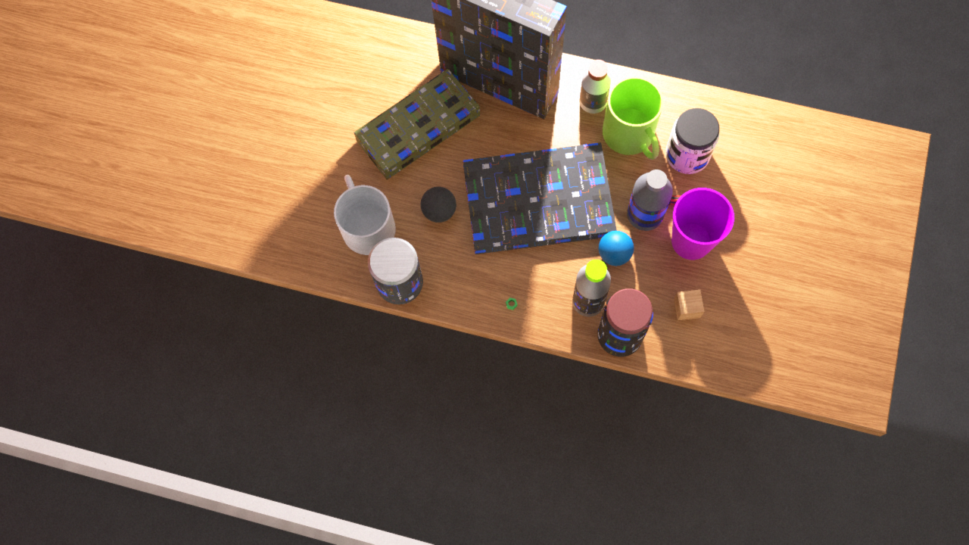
the depth at the jar located at column 693, row 141? Report lengths in metres. Reply in plain English.
Answer: Maybe 1.61 m.
What width must the gripper clear to close on the jar located at column 693, row 141? Report lengths in metres. Reply in plain English.
Answer: 0.07 m, roughly.
Checking: how far is the jar located at column 693, row 141 from the bottle located at column 595, row 87? Report lengths in metres. Reply in plain English.
Answer: I get 0.18 m.
